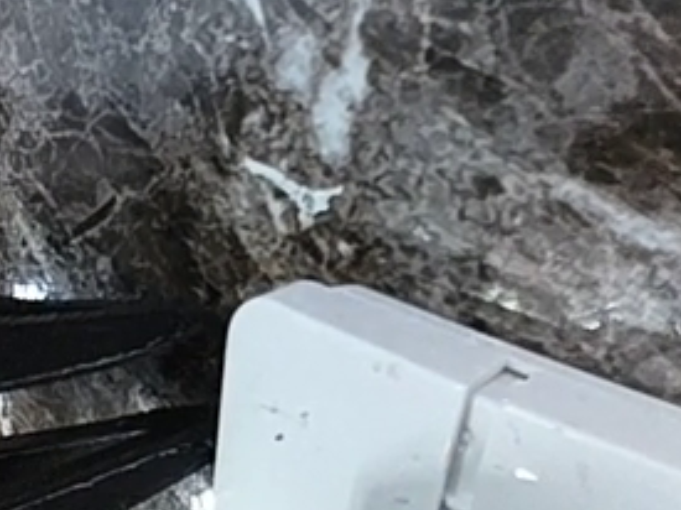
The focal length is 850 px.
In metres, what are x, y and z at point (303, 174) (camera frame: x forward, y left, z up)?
(0.119, 0.005, 0.011)

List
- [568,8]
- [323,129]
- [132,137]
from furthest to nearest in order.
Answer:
[132,137] > [323,129] > [568,8]

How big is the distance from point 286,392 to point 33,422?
102 mm

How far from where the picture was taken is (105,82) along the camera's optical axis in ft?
0.474

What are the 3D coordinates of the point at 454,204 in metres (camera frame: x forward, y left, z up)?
(0.105, -0.014, 0.006)

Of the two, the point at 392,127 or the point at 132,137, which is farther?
the point at 132,137

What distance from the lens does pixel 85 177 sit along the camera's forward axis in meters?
0.153

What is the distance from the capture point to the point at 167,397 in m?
0.148

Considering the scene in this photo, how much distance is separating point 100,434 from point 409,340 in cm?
5.1

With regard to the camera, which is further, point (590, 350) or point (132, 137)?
point (132, 137)

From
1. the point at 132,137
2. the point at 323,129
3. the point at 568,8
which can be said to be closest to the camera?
the point at 568,8

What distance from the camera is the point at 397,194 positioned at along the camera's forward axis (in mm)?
110

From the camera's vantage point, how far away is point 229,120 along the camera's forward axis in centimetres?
12.7

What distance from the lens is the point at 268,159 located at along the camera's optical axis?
123 mm

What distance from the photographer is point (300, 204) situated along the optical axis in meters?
0.121

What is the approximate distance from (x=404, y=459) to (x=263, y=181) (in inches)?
1.90

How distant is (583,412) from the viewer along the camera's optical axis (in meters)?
0.086

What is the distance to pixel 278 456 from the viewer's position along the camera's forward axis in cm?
10.9

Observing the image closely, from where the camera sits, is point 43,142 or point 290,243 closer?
point 290,243

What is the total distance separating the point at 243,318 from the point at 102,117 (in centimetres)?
5.8

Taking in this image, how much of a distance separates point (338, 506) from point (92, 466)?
3.6 cm

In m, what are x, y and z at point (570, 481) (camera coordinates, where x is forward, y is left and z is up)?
(0.084, -0.023, -0.024)

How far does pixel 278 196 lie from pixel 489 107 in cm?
3.7
